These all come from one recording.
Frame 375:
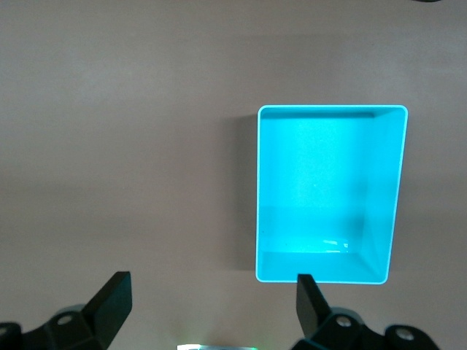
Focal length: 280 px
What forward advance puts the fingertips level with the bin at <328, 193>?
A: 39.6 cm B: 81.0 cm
A
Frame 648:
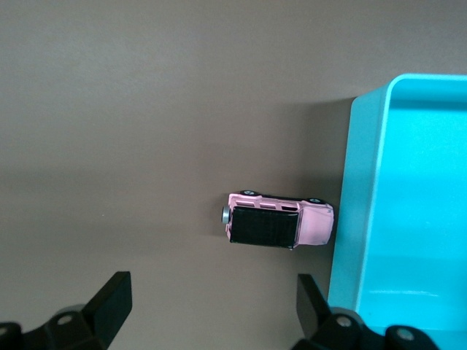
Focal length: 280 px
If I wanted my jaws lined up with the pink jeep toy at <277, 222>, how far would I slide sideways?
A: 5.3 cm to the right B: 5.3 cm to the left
A
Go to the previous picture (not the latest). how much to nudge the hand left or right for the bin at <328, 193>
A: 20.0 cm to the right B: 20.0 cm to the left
A
